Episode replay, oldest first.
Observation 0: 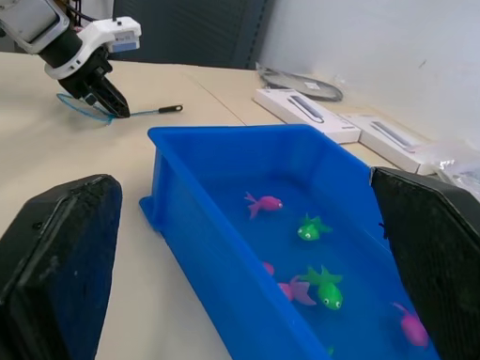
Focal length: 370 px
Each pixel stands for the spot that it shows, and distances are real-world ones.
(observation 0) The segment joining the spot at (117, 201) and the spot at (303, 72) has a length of 101.3 cm.
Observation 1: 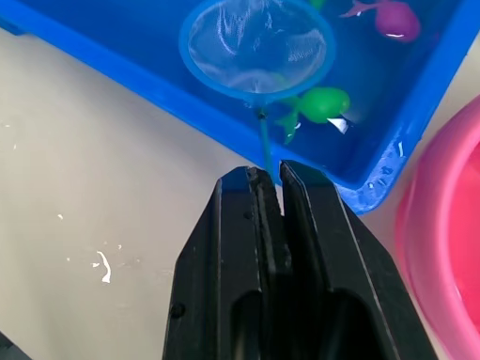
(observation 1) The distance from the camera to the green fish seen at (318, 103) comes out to 18.9 cm.
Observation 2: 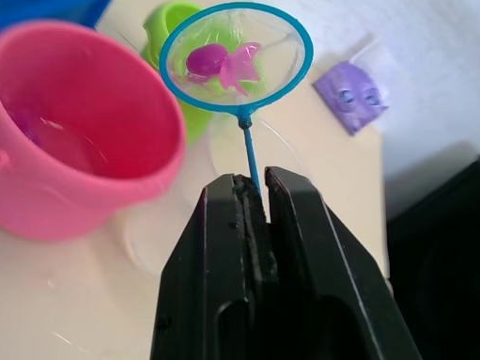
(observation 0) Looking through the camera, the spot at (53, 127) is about 42.8 cm away.
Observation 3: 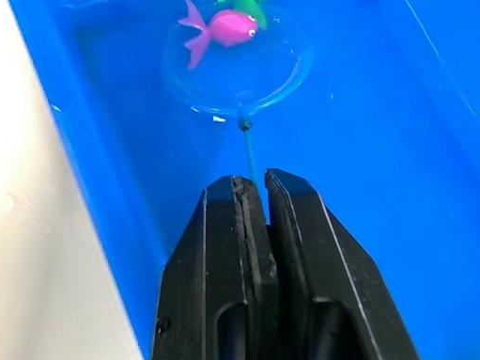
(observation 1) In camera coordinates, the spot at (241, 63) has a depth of 17.8 cm.
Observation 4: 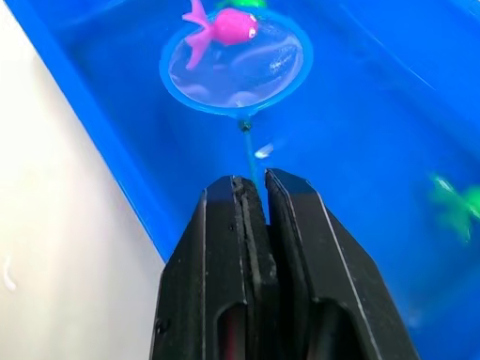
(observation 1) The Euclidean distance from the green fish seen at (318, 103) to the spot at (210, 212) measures 13.2 cm.
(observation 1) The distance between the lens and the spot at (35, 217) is 22.8 cm.
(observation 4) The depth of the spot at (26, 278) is 20.6 cm.
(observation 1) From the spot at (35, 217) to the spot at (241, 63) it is 16.1 cm.
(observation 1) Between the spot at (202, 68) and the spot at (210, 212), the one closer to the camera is the spot at (210, 212).
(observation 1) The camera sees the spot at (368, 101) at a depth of 19.4 cm.
